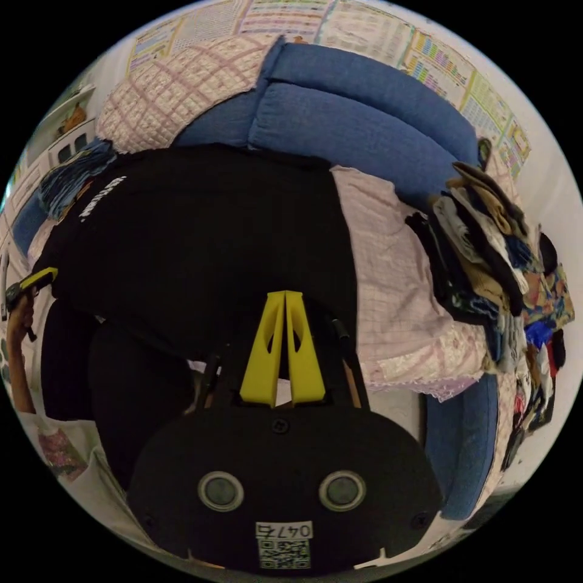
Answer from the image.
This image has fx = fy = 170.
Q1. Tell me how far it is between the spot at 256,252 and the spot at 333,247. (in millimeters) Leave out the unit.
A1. 222

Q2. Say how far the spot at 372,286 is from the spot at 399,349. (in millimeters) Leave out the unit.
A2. 183

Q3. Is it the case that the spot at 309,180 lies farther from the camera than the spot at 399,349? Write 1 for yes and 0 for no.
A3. 1

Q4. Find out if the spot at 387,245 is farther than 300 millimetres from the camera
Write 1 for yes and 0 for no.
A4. 1

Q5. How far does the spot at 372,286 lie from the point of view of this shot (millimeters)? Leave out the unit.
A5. 444

